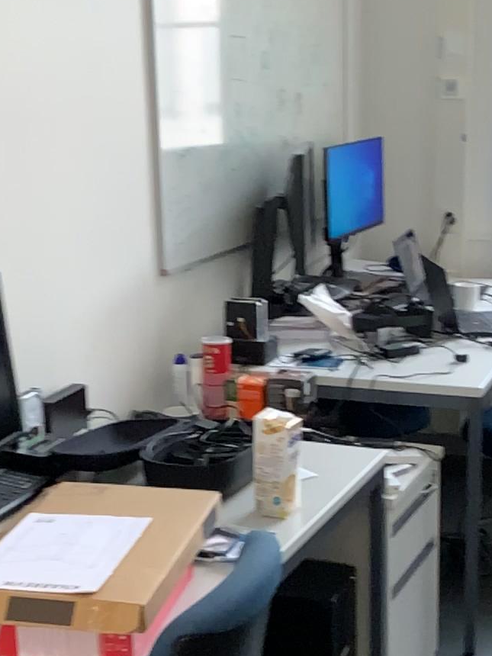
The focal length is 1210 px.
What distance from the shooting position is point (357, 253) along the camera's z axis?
15.1 feet

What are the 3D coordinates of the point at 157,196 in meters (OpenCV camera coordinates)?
(-0.24, -0.36, 3.35)

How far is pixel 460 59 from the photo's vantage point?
466 centimetres

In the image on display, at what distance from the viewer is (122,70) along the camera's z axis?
3154mm

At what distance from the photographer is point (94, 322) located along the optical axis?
312cm

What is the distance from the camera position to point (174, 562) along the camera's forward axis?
6.44ft

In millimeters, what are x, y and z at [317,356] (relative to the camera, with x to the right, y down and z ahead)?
(212, 85, 3596)

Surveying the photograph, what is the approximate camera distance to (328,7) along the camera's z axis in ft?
14.5

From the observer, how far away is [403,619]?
300cm

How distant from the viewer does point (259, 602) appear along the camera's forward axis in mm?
1621

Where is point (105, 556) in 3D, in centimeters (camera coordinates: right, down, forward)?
(-22, 35, 188)

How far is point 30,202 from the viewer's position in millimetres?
2831
